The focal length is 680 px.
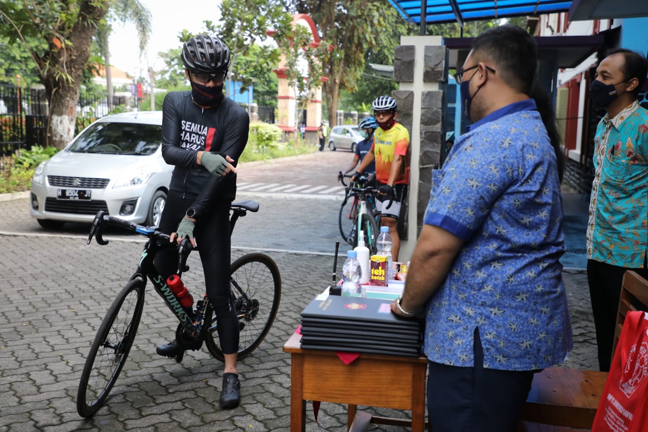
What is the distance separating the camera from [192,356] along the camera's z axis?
5.06m

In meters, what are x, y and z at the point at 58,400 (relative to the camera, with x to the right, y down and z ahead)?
(-1.63, 1.13, 4.20)

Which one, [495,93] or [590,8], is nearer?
[495,93]

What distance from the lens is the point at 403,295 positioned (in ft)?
7.95

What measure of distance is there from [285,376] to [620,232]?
7.64 feet

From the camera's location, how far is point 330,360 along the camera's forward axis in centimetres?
268

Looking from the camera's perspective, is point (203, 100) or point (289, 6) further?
point (289, 6)

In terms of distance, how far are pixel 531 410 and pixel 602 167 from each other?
70.0 inches

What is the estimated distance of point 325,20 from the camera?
127 ft

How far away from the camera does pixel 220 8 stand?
69.7ft

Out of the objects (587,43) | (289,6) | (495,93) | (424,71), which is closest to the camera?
(495,93)

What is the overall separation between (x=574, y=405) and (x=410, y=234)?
6066 mm

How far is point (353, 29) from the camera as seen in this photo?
38.5 m

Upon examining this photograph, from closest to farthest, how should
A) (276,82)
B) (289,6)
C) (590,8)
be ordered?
(590,8), (289,6), (276,82)

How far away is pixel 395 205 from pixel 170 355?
411 centimetres

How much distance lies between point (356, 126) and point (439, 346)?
4104cm

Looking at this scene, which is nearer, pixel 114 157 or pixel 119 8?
pixel 114 157

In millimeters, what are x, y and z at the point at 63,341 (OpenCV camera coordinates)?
(-2029, 976, 5324)

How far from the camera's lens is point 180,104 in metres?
4.04

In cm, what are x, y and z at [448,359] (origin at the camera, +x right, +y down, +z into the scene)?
(41, 47, 225)

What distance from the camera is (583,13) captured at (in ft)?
24.0

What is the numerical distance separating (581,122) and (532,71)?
16431 millimetres

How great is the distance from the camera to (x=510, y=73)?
2.25 m
